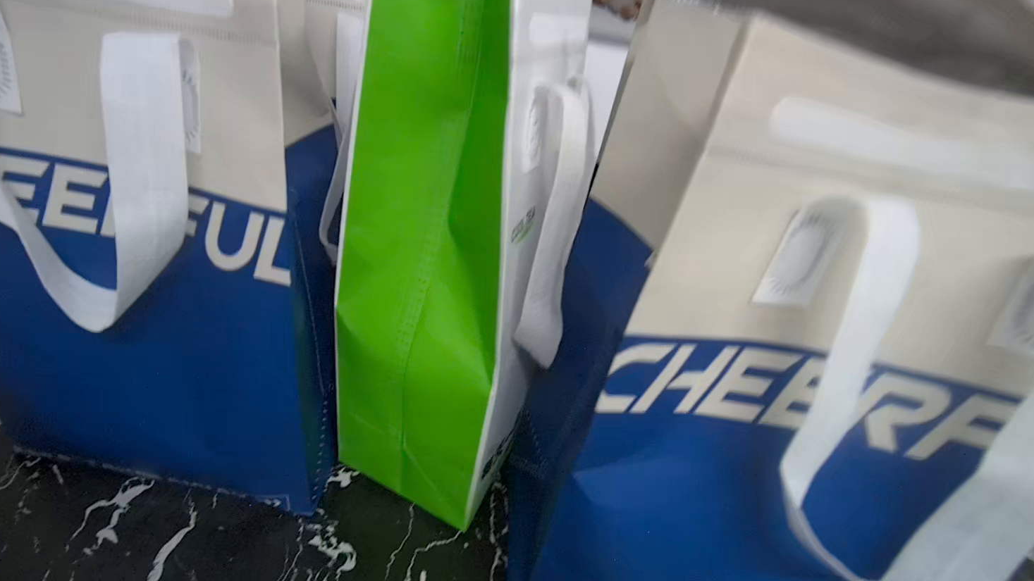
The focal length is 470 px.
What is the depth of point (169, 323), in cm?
21.8
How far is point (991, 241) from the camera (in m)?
0.141
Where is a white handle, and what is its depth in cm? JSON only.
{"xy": [540, 318], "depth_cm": 22.0}
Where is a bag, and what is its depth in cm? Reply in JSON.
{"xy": [469, 134], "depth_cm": 19.2}
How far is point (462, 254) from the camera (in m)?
0.211
